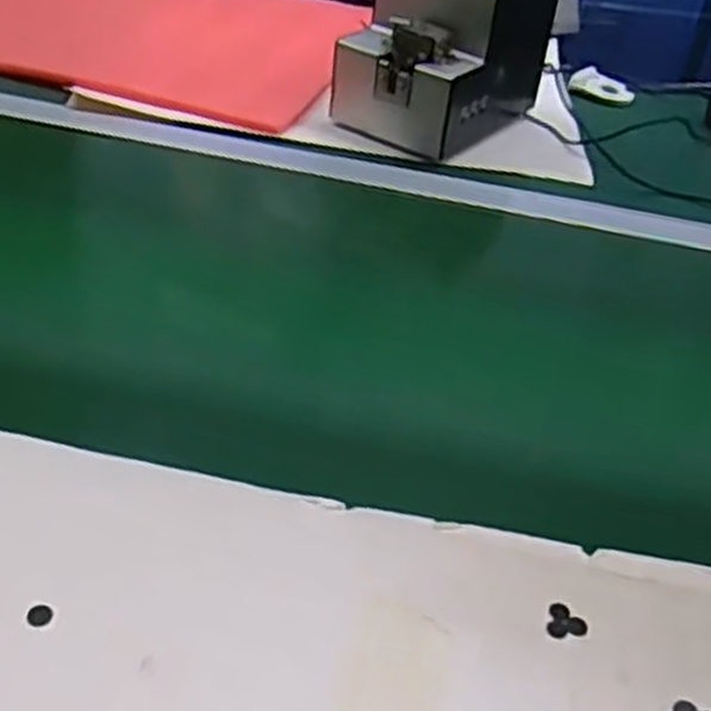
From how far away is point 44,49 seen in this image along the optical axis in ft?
3.170

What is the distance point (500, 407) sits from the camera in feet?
4.339

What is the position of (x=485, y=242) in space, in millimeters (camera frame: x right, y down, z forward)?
(185, -161, 1288)

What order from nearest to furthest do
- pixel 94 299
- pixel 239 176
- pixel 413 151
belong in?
pixel 413 151 < pixel 239 176 < pixel 94 299

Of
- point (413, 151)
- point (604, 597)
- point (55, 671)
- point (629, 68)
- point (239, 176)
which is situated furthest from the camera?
point (239, 176)

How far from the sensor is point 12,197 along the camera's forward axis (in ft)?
5.360

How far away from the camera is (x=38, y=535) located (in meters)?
0.423

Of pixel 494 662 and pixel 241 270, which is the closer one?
pixel 494 662

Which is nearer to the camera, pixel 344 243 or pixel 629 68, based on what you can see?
pixel 629 68

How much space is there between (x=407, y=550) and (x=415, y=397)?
940 millimetres

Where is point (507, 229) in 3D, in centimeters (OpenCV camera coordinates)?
(21.3, -17.7, 126.9)

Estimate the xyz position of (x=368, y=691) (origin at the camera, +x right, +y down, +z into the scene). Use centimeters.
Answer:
(0.5, 13.9, 37.5)

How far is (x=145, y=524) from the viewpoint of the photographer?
43.4cm

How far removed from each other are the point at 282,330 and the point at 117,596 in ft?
3.356

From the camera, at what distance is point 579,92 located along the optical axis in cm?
100.2

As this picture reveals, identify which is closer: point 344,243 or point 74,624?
point 74,624

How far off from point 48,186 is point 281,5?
0.720m

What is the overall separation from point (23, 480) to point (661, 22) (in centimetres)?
98.0

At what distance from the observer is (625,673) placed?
15.85 inches

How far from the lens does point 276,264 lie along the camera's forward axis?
4.532ft

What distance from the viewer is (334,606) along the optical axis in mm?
411

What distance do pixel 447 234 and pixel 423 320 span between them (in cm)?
13.4

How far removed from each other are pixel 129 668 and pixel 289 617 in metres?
0.072
